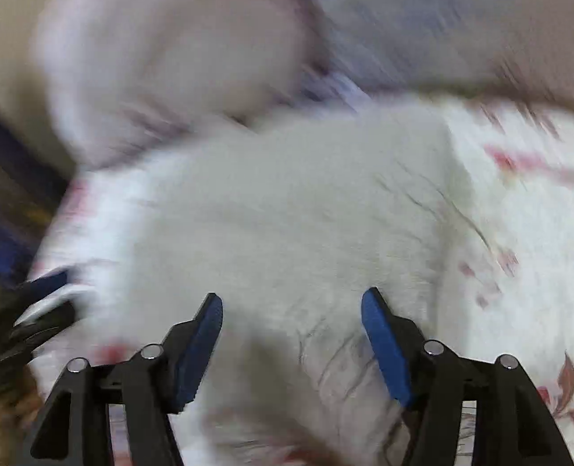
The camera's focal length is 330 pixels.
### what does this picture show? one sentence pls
A close-up of a gripper's fingers at a pale cloth lying on light fabric with a floral print.

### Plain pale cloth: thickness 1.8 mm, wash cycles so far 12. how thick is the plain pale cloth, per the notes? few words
1.8 mm thick

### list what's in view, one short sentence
A pale plain cloth, floral-print fabric, and black gripper fingers with blue parts.

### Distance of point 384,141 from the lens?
Approximately 21.2 cm.

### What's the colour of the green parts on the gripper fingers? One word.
Blue

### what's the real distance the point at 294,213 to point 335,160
Just about 5.1 cm.

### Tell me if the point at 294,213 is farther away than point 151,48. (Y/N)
N.

